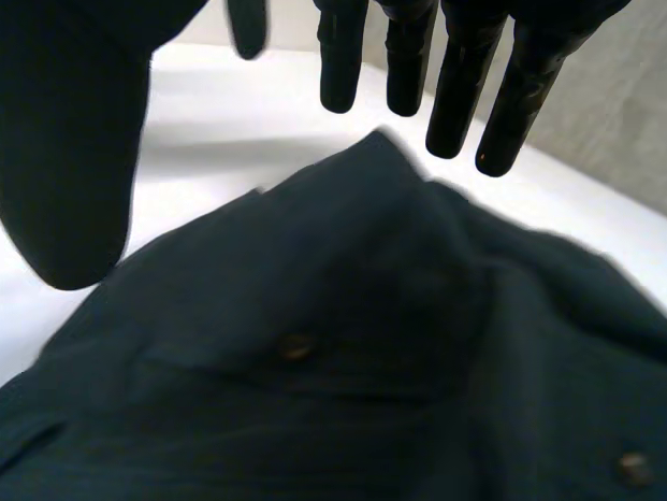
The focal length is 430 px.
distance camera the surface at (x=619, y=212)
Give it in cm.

About 58.8 centimetres.

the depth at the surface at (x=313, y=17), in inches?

About 34.3 inches.

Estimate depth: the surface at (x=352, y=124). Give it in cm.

About 58.5 centimetres.

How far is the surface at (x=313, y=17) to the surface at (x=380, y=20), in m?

About 0.143 metres.

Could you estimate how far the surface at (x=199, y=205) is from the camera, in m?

About 0.348 metres.

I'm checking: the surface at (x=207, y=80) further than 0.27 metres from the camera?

Yes.

